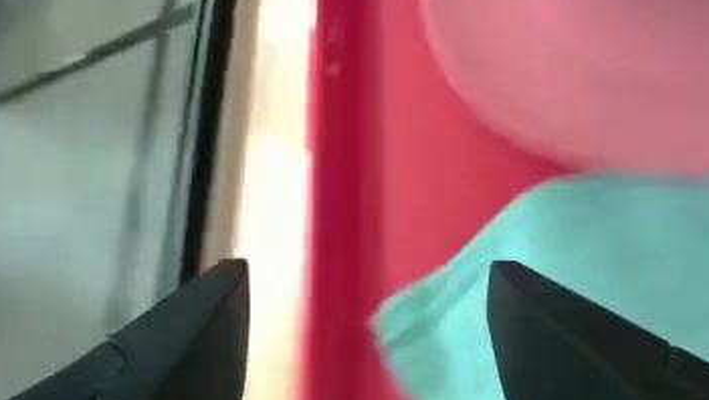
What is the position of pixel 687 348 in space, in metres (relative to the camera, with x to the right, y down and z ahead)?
(0.107, 0.048, 0.217)

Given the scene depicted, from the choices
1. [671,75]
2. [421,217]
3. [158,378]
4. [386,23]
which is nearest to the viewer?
[158,378]

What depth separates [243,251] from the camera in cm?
36.6

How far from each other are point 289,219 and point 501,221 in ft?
0.411

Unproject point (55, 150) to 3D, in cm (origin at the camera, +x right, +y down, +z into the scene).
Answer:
(-107.7, -17.9, 228.8)

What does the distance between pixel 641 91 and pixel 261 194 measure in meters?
0.205

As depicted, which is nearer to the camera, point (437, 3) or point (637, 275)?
point (637, 275)

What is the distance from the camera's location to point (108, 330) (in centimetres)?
181.9

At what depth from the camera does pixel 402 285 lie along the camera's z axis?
29.4cm

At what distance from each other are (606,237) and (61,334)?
2005mm

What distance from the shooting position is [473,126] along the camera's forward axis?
0.969 feet

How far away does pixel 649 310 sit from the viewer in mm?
226

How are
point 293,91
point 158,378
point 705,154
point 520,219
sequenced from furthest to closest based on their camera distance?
point 293,91, point 520,219, point 705,154, point 158,378

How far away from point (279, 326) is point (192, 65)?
0.186 meters

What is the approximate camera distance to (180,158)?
40.3 centimetres

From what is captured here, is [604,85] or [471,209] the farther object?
[471,209]

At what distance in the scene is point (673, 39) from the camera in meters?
0.245

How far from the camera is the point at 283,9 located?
0.405 meters

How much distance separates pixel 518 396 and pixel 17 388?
2.257m

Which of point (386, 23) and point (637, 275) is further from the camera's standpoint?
point (386, 23)

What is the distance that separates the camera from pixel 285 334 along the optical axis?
0.331m

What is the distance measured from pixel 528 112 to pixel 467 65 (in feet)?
0.128

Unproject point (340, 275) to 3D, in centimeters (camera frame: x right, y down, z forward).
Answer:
(-0.7, 3.5, 30.7)
